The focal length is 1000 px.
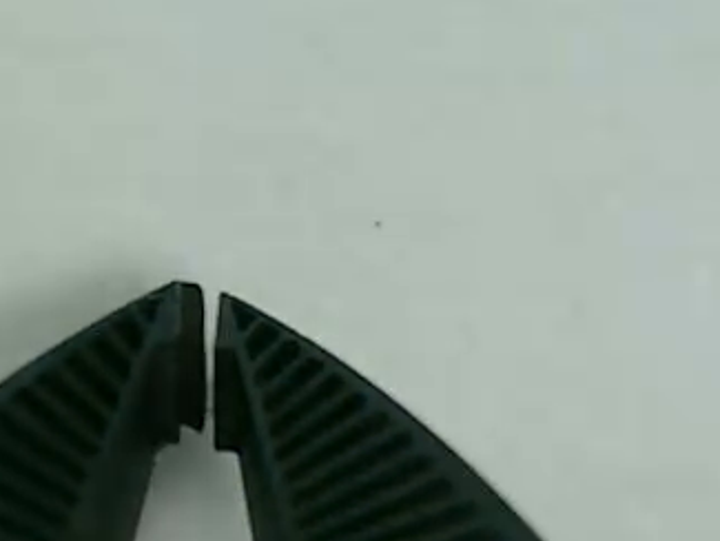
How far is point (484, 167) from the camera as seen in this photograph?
13.5 cm

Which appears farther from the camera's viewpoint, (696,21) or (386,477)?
(696,21)

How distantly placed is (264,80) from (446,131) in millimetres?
25

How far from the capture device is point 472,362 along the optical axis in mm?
139

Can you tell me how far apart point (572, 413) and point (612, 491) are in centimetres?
1.2

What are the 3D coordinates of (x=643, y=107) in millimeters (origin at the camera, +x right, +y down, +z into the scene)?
(38, -22, 137)

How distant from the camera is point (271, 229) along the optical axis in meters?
0.133

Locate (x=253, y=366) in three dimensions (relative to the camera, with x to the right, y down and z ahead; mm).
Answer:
(-12, 11, 111)

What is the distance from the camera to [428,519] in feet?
0.304

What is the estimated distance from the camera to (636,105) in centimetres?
13.7

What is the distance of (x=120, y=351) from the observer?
0.369 feet

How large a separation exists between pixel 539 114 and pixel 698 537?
2.42 inches

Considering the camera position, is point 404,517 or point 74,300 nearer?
point 404,517

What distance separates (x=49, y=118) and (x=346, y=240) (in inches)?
1.68

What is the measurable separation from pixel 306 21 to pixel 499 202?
0.116 feet

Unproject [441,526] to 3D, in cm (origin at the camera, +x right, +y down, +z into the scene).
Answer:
(0.7, 2.2, 9.2)

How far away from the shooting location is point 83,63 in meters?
0.127

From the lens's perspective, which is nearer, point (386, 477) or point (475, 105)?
point (386, 477)

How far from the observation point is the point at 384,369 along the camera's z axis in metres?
0.138

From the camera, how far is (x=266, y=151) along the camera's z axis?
5.15 inches
